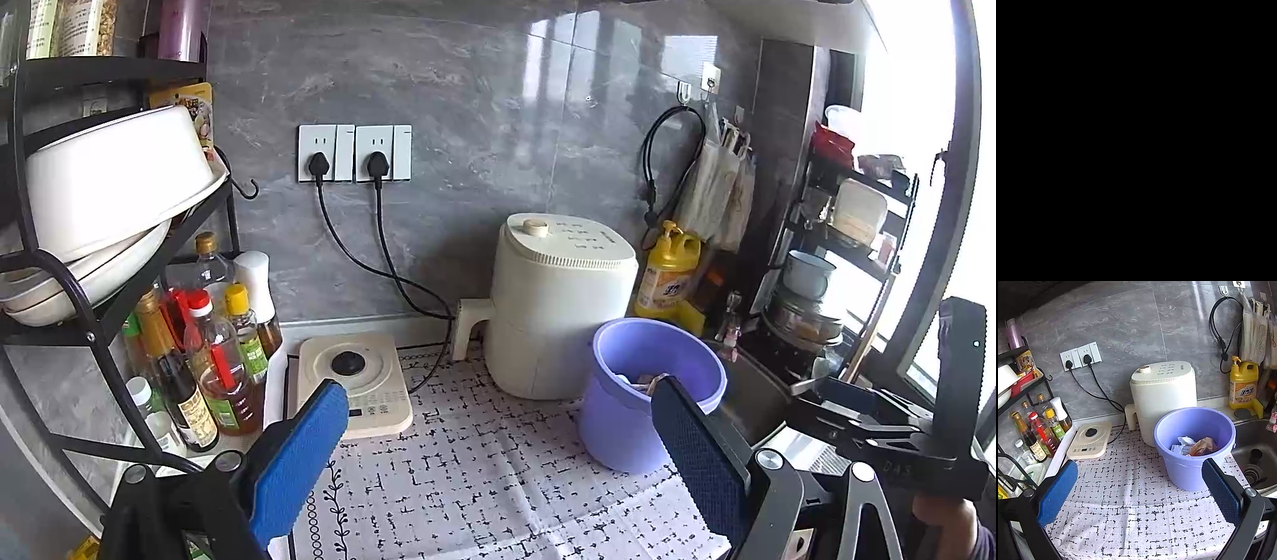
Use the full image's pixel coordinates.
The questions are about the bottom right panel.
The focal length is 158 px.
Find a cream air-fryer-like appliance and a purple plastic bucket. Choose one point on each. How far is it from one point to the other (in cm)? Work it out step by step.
Cream air-fryer-like appliance: at (1164, 398), depth ≈ 43.1 cm
Purple plastic bucket: at (1193, 444), depth ≈ 39.2 cm
Gap across the image ≈ 14.2 cm
Depth gap = 43.1 - 39.2 = 3.9 cm
Total distance = sqrt(gap across the image^2 + depth gap^2) = sqrt(14.2^2 + 3.9^2) = 14.7 cm
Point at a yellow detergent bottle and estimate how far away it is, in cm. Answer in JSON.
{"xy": [1243, 385], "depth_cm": 55.1}
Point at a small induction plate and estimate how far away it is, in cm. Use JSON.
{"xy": [1090, 439], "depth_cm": 63.6}
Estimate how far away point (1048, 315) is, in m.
0.491
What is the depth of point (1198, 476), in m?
0.318
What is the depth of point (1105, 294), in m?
0.464
